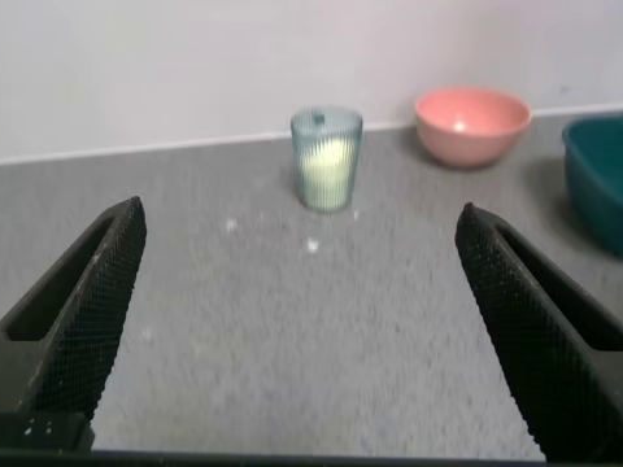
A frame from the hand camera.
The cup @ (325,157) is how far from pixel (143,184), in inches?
11.2in

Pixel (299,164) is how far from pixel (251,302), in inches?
7.2in

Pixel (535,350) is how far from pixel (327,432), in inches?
10.9in

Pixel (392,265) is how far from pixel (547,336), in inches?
15.2in

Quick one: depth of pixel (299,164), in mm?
514mm

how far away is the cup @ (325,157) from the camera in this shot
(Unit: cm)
48.8cm

